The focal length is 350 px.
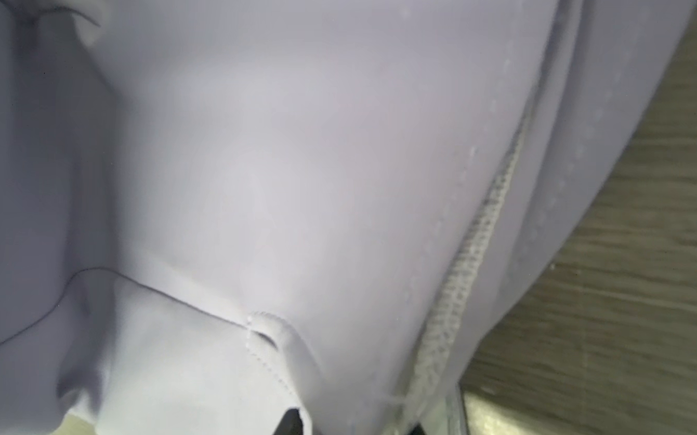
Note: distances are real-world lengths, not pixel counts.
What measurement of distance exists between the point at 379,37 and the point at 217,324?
10.0 cm

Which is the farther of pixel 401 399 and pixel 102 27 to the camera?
pixel 102 27

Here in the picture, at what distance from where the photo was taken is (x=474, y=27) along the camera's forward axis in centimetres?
7.2

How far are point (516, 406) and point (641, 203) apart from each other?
59mm

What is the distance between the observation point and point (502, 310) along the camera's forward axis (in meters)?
0.095

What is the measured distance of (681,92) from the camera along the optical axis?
2.89 inches

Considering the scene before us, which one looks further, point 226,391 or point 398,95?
point 226,391

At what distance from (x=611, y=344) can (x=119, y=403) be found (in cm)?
20.0

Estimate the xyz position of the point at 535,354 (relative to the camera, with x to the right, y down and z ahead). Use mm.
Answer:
(51, 35, 93)

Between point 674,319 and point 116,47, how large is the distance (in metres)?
0.193

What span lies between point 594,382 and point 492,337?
2.6 centimetres

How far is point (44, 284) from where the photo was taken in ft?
0.512

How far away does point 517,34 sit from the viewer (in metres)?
0.071

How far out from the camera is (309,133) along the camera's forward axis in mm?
95

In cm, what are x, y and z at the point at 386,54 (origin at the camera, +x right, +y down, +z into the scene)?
(0.9, -3.5, 8.1)

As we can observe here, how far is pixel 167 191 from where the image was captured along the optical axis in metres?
0.132

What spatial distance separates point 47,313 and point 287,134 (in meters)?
0.144

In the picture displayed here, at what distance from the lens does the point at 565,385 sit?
0.090m

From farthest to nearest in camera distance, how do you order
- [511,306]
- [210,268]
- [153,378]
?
[153,378]
[210,268]
[511,306]

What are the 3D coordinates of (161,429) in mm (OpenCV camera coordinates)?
(-81, 86, 151)

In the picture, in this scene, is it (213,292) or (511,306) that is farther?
(213,292)

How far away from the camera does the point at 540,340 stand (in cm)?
9.3

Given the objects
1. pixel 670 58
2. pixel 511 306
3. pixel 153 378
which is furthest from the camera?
pixel 153 378
